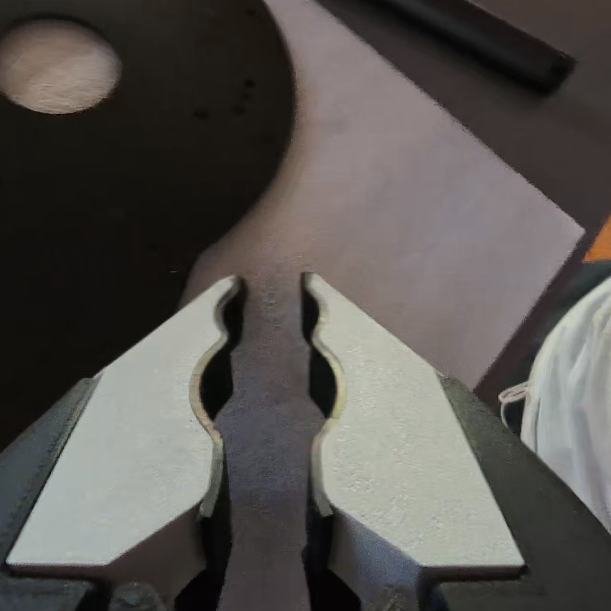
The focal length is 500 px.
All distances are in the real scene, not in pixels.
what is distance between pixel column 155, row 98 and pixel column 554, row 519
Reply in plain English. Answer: They're about 16.2 cm apart.
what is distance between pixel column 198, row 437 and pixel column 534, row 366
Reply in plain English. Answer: They're about 30.4 cm apart.
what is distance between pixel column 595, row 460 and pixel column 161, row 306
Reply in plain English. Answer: They're about 24.6 cm apart.
